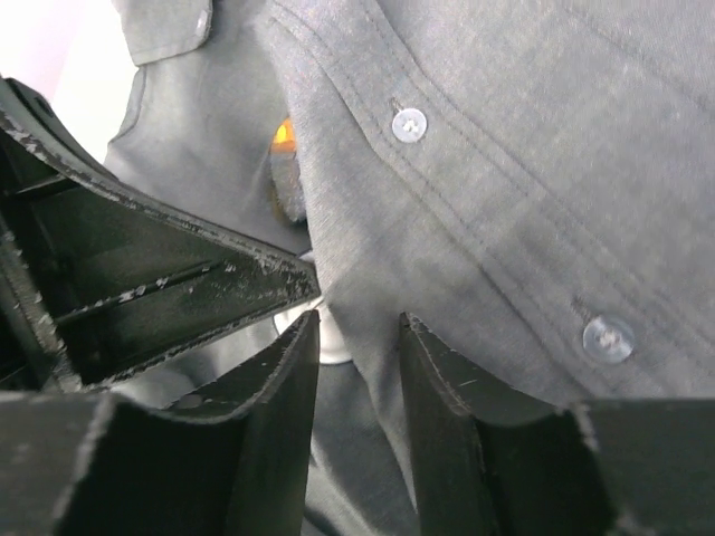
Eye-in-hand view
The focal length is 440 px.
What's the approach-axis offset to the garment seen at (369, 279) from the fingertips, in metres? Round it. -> about 0.01 m
